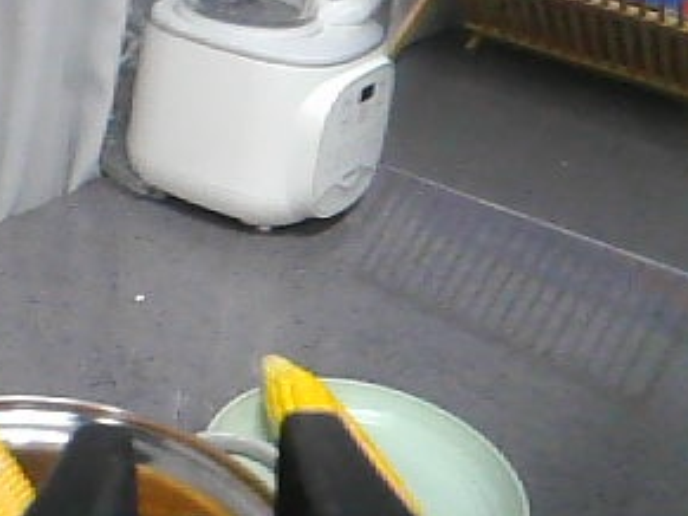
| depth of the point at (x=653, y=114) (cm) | 154 |
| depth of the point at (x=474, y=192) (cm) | 122 |
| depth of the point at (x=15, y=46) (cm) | 92 |
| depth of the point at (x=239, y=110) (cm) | 98 |
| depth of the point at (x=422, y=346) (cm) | 93 |
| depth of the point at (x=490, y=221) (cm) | 116 |
